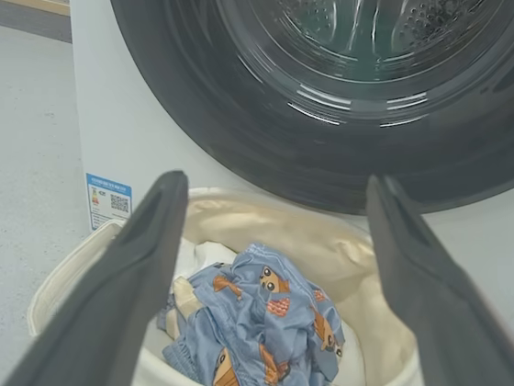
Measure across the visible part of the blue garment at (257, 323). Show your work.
Actual size ≈ 13.7 cm
Opposite edges: (199, 303), (340, 353)
Apparent size = √((340 − 199)² + (353 − 303)²) = 150 px
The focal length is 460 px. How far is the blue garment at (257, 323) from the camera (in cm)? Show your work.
Depth = focal length × actual size ÷ apparent size = 460 × 13.7 ÷ 150 = 42.0 cm
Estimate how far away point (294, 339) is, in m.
0.392
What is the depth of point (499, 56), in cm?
42.2
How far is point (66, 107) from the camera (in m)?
1.016
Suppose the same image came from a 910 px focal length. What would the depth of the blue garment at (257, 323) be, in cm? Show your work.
Depth = focal length × actual size ÷ apparent size = 910 × 13.7 ÷ 150 = 83.1 cm
